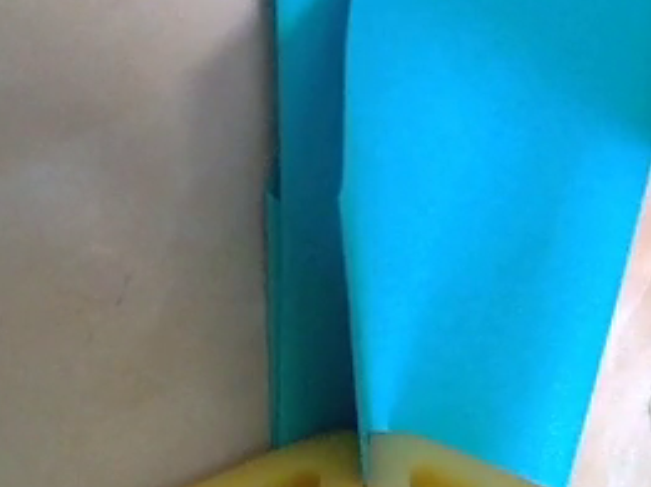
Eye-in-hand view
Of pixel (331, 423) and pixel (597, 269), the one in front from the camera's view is pixel (331, 423).
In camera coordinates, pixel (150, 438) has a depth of 80 mm.
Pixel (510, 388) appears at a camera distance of 110 mm.
